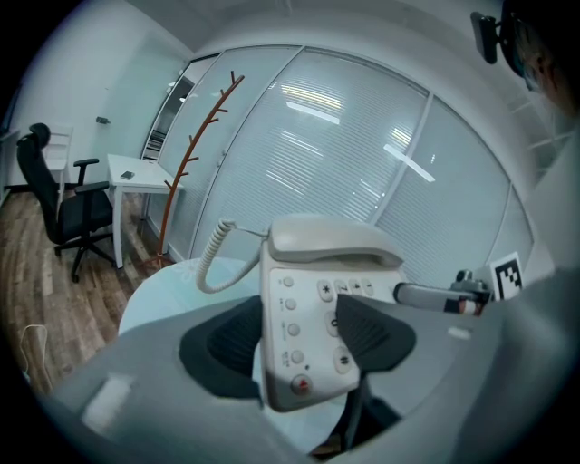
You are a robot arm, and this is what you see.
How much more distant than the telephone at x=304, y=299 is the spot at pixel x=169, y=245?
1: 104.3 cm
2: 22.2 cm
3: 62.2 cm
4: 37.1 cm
1
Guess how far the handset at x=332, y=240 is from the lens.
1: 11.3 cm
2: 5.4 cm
1
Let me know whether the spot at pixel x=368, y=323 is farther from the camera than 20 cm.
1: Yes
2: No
2
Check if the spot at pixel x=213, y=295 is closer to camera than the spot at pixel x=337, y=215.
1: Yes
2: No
1
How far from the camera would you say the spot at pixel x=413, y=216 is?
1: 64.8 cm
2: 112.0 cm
1
